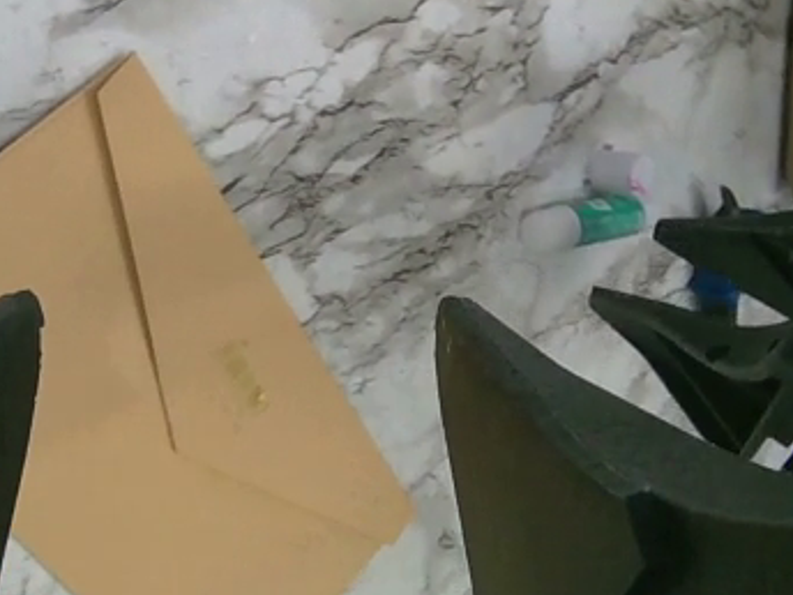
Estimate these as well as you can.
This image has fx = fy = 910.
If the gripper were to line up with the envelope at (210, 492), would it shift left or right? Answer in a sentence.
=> The answer is left.
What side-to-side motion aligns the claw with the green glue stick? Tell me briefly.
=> Around 141 mm right.
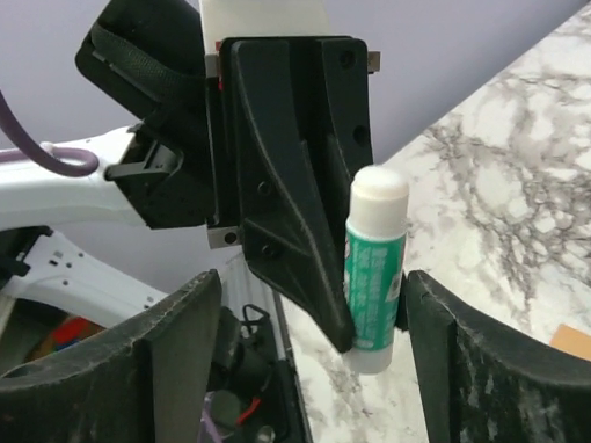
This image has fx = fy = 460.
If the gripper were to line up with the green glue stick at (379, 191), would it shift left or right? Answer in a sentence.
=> The answer is right.
